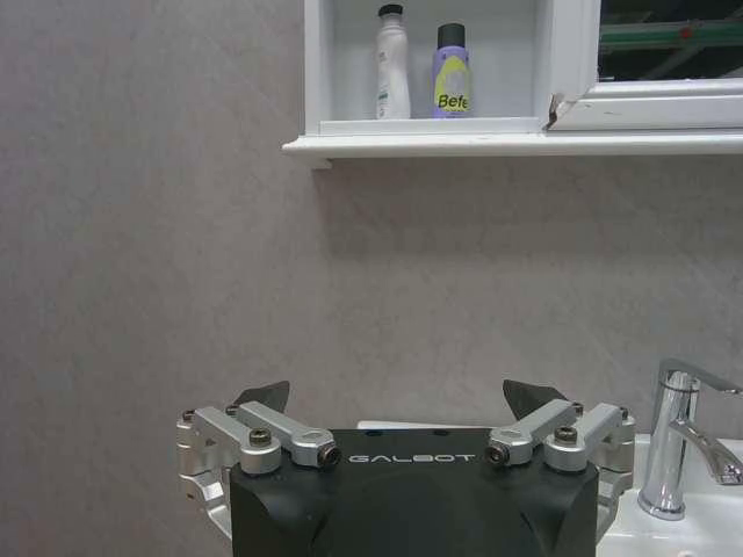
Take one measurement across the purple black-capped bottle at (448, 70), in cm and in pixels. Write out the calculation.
Physical span ≈ 4.4 cm
Edge pixels: (433, 70), (469, 70)
Apparent span = 469 − 433 = 36 px
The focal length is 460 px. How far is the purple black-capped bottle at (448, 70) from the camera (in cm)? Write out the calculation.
Distance from the camera = focal length × physical span / apparent span = 460 × 4.4 / 36 = 56.2 cm
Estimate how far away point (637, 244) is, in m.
0.602
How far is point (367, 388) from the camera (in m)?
0.676
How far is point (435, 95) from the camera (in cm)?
56.5
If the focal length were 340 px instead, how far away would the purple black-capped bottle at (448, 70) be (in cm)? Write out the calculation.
Distance from the camera = focal length × physical span / apparent span = 340 × 4.4 / 36 = 41.6 cm
